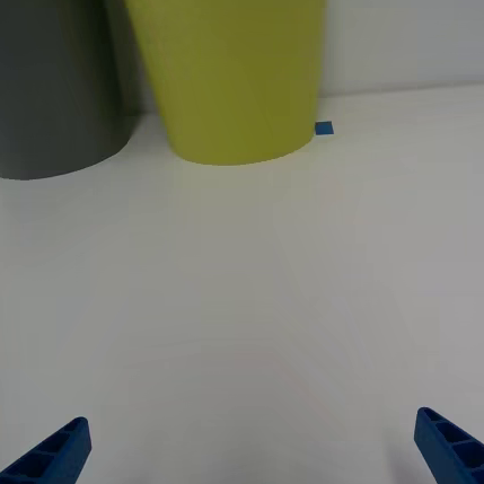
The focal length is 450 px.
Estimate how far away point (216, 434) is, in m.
0.20
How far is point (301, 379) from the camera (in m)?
0.22
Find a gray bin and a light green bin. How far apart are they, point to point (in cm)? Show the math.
Gray bin: at (47, 50), depth ≈ 37.4 cm
Light green bin: at (228, 37), depth ≈ 35.0 cm
Difference in the image plane ≈ 15.6 cm
Depth difference = 37.4 − 35.0 = 2.4 cm
Distance = √(difference in the image plane² + depth difference²) = √(15.6² + 2.4²) = 15.8 cm
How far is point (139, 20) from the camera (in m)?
0.37
